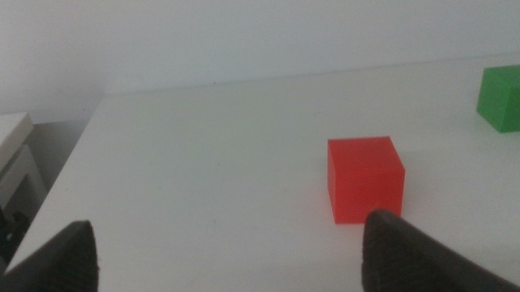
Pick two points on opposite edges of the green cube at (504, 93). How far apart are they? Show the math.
Actual size ≈ 6.8 cm
Edge pixels: (504, 66), (504, 131)
Size in the image = 131 - 66 = 65 px
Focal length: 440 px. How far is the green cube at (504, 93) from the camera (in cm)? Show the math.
Distance from the camera = focal length × actual size / size in the image = 440 × 6.8 / 65 = 46.0 cm
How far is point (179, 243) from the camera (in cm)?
36.4
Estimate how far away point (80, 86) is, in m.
0.66
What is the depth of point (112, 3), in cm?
59.8
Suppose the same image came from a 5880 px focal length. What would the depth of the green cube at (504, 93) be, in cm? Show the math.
Distance from the camera = focal length × actual size / size in the image = 5880 × 6.8 / 65 = 615.1 cm
